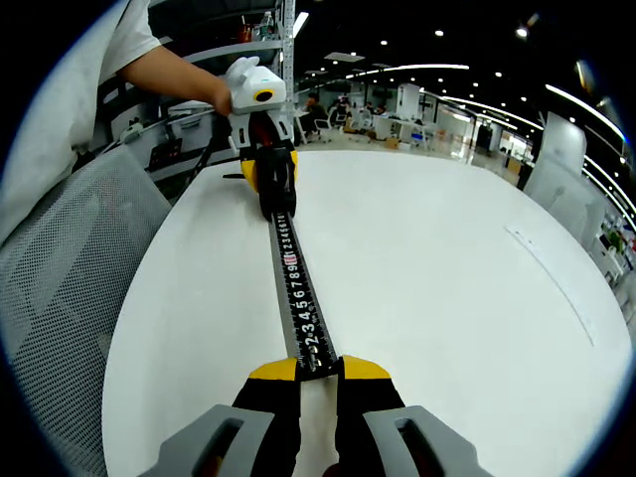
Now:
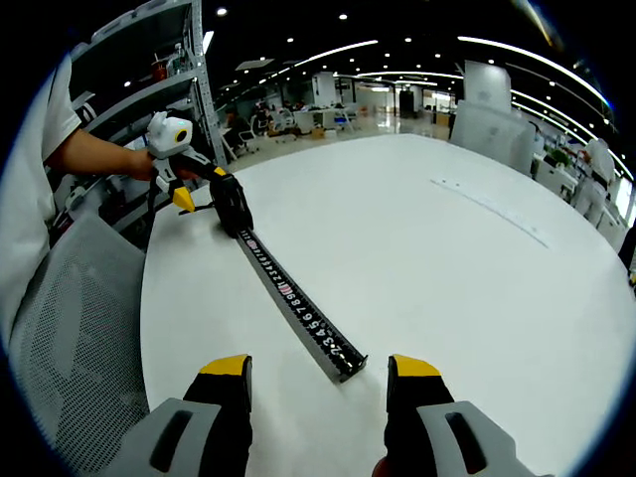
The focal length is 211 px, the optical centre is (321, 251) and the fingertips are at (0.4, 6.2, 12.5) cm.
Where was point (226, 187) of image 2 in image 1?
[273, 158]
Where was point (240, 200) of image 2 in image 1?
[288, 178]
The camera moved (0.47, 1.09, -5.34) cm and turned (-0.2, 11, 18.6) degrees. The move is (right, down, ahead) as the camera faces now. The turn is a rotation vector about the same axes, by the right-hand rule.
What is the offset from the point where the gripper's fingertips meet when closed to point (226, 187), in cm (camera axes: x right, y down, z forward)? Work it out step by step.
In image 1: (273, 158)
Lens distortion: too large to triangulate
Depth ≈ 28.4 cm
Right of the camera ≈ -14.3 cm
Down from the camera ≈ -9.7 cm
From the fingertips = (right, down, depth) - fingertips = (-14.3, -9.7, 28.4) - (0.4, 6.2, 12.5) = (-14.7, -15.9, 15.9) cm
Between the fingers? no
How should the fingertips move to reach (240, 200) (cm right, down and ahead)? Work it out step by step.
In image 1: (288, 178)
Lens distortion: too large to triangulate
Depth ≈ 28.9 cm
Right of the camera ≈ -11.9 cm
Down from the camera ≈ -7.6 cm
From the fingertips = (right, down, depth) - fingertips = (-11.9, -7.6, 28.9) - (0.4, 6.2, 12.5) = (-12.3, -13.8, 16.4) cm
Between the fingers? no
